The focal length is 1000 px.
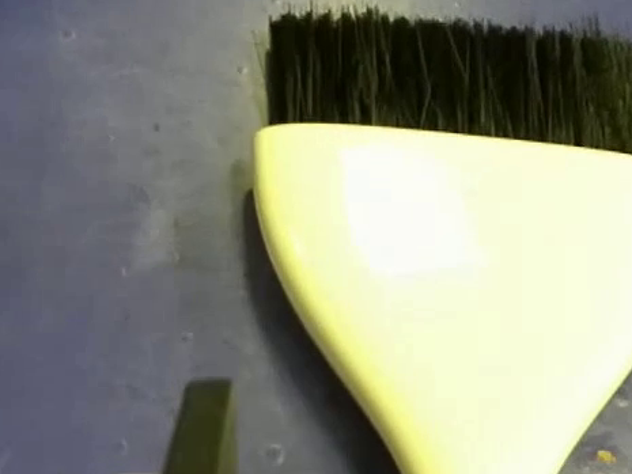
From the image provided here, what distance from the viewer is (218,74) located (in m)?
0.38

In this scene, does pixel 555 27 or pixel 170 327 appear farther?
pixel 555 27

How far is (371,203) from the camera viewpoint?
12.44 inches

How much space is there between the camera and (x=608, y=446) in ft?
1.03

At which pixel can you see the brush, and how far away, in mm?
(476, 285), 304 mm

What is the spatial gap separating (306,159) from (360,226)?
3.0 cm

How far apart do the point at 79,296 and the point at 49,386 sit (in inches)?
1.26

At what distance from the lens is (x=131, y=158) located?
35.2 centimetres

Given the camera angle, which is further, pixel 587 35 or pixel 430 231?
pixel 587 35

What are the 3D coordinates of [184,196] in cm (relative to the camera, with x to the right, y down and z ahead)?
(-4.5, -1.4, 34.5)

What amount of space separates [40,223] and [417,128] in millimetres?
131

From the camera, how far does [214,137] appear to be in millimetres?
359

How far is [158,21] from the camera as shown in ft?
1.27

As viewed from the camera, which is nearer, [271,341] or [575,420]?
[575,420]

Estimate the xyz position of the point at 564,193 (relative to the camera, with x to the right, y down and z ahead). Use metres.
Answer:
(0.080, -0.014, 0.323)

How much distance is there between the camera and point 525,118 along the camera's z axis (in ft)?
1.15

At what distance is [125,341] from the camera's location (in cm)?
31.6

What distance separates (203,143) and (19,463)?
12.9 centimetres
